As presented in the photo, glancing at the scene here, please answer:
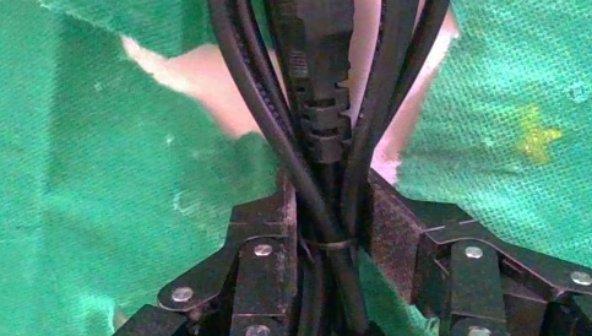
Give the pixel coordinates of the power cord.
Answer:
[315, 12]

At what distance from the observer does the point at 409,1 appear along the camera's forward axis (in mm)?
125

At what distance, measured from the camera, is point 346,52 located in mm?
133

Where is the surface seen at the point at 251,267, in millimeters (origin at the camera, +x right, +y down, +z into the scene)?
(-9, 21, 114)

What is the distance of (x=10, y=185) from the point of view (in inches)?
7.63

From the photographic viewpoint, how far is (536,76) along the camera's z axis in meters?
0.14

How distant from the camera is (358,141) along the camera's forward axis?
0.448 ft

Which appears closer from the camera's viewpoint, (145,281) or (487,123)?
(487,123)

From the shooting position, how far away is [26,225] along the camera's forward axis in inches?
7.82

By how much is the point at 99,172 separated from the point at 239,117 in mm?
56

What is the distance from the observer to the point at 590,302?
0.338 feet

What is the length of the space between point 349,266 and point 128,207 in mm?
85

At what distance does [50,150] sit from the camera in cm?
18.5

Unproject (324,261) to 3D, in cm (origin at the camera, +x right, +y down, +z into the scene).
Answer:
(0.8, 2.6, 14.7)

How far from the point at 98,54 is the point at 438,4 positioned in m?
0.10

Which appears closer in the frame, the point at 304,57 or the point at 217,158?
the point at 304,57

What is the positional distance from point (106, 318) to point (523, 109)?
167 millimetres
